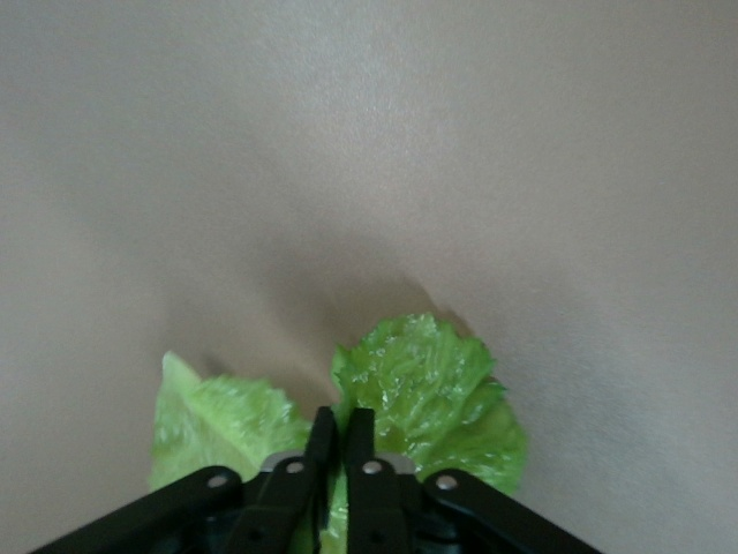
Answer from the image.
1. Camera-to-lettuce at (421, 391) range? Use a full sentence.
The camera is separated from the lettuce at (421, 391) by 6.4 in.
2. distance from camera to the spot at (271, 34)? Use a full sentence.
The scene depth at the spot at (271, 34) is 7.0 in.
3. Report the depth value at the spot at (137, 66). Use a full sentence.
The scene depth at the spot at (137, 66) is 7.3 in.
